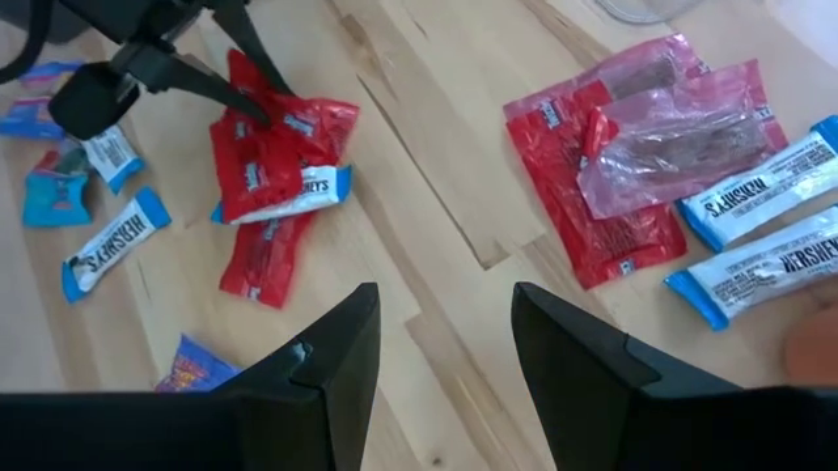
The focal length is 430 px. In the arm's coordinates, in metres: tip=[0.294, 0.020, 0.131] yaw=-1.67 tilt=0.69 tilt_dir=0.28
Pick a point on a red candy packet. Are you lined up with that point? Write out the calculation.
Red candy packet: at (616, 246)
Going straight down, the gripper lands at: (510, 329)
Offset right in the picture: about 0.059 m
Offset up in the picture: about 0.043 m
Picture right, in the arm's axes = (cos(yaw), sin(yaw)) = (cos(-1.67), sin(-1.67)) = (-0.099, -0.995)
Picture up, in the arm's axes = (-sin(yaw), cos(yaw)) = (0.995, -0.099)
Move = offset right * picture right + offset up * picture up = 0.059 * (-0.099, -0.995) + 0.043 * (0.995, -0.099) = (0.037, -0.063) m
New position = tip + move = (0.294, 0.020) + (0.037, -0.063) = (0.331, -0.043) m
Distance to move = sqrt(0.037^2 + (-0.063)^2) = 0.073 m
Lined up (within 0.02 m)? 0.073 >= 0.02, so no
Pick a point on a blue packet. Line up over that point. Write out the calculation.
Blue packet: at (56, 178)
Going straight down, the gripper lands at: (510, 329)
Offset right in the picture: about -0.337 m
Offset up in the picture: about 0.117 m
Picture right, in the arm's axes = (cos(yaw), sin(yaw)) = (cos(-1.67), sin(-1.67)) = (-0.099, -0.995)
Picture up, in the arm's axes = (-sin(yaw), cos(yaw)) = (0.995, -0.099)
Move = offset right * picture right + offset up * picture up = -0.337 * (-0.099, -0.995) + 0.117 * (0.995, -0.099) = (0.150, 0.324) m
New position = tip + move = (0.294, 0.020) + (0.150, 0.324) = (0.444, 0.344) m
Distance to move = sqrt(0.150^2 + 0.324^2) = 0.357 m
Lined up to begin with (within 0.02 m)? 0.357 >= 0.02, so no
